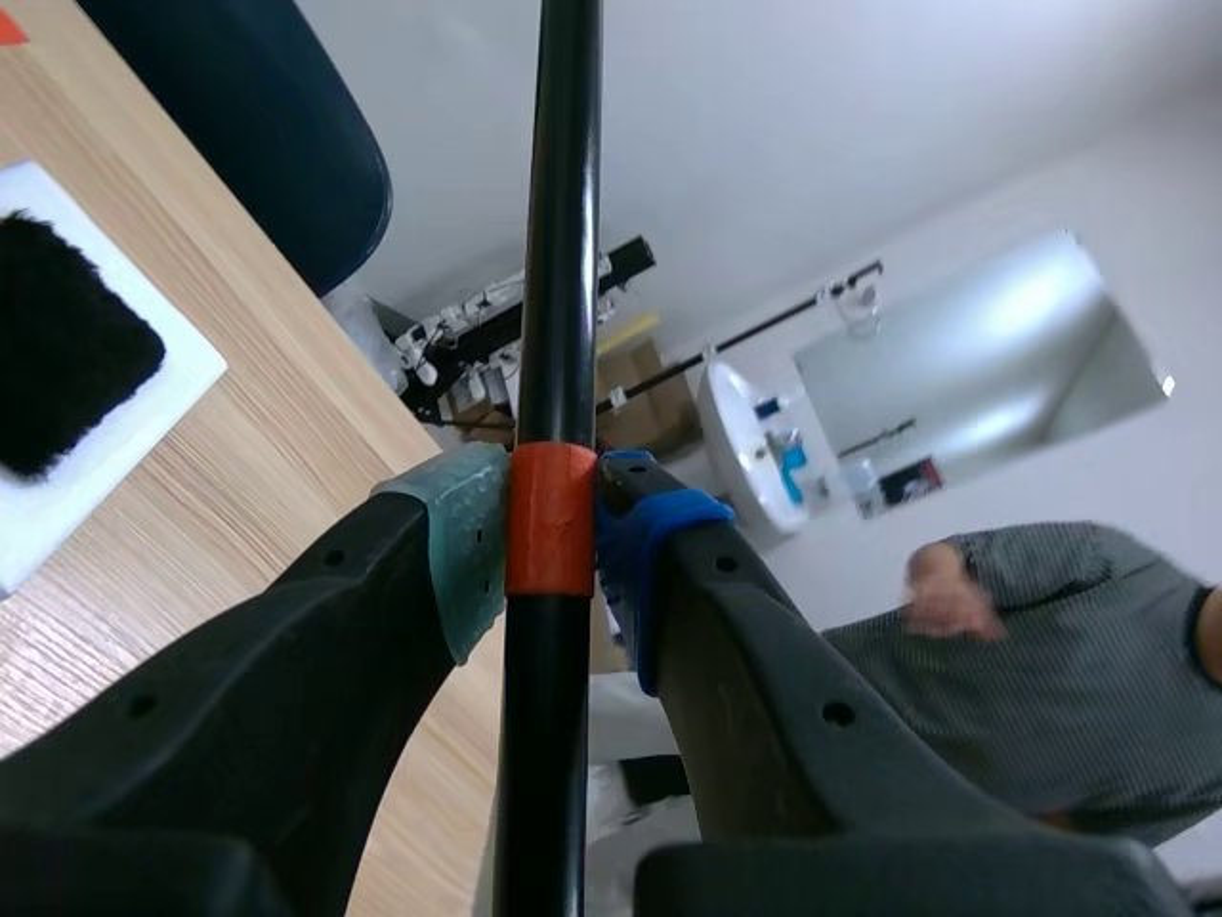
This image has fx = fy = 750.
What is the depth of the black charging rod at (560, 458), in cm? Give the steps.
Actual size ≈ 1.3 cm
Edges: (510, 457), (594, 459)
Apparent size = √((594 − 510)² + (459 − 457)²) = 84 px
Depth = focal length × actual size / apparent size = 750 × 1.3 / 84 = 11.6 cm
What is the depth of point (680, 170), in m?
1.797
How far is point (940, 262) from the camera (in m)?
2.314
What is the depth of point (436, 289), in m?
1.863
